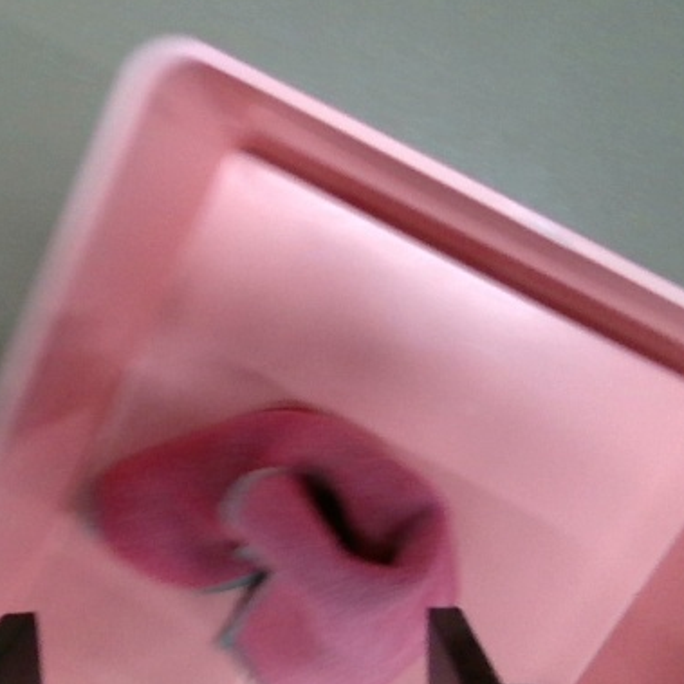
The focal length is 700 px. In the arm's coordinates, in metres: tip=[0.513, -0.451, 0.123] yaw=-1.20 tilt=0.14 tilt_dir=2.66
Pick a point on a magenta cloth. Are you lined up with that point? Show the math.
Magenta cloth: pixel (284, 502)
Where the gripper would land: (274, 487)
Error right in the picture ≈ 0.003 m
Error up in the picture ≈ -0.006 m
Picture right, in the arm's axes = (cos(yaw), sin(yaw)) = (cos(-1.20), sin(-1.20)) = (0.362, -0.932)
Picture up, in the arm's axes = (-sin(yaw), cos(yaw)) = (0.932, 0.362)
Move = error right × picture right + error up × picture up = 0.003 × (0.362, -0.932) + (-0.006) × (0.932, 0.362) = (-0.005, -0.005) m
Target = tip + move = (0.513, -0.451) + (-0.005, -0.005) = (0.508, -0.456) m
Distance to move = √((-0.005)² + (-0.005)²) = 0.007 m
Lined up (within 0.02 m)? 0.007 < 0.02, so yes
